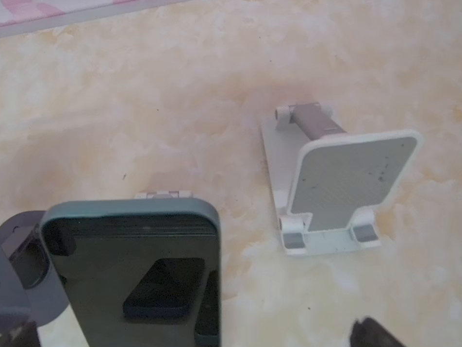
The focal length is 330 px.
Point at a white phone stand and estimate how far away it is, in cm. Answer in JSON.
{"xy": [335, 172], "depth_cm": 18.7}
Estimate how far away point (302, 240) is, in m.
0.237
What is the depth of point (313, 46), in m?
0.312
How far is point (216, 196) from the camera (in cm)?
26.8
